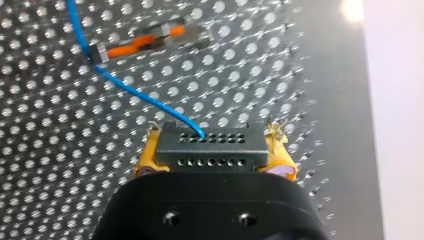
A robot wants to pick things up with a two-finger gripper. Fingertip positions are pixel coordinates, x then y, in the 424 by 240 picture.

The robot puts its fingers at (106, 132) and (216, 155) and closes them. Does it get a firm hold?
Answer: No

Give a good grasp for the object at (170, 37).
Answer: [[147, 4], [165, 74]]

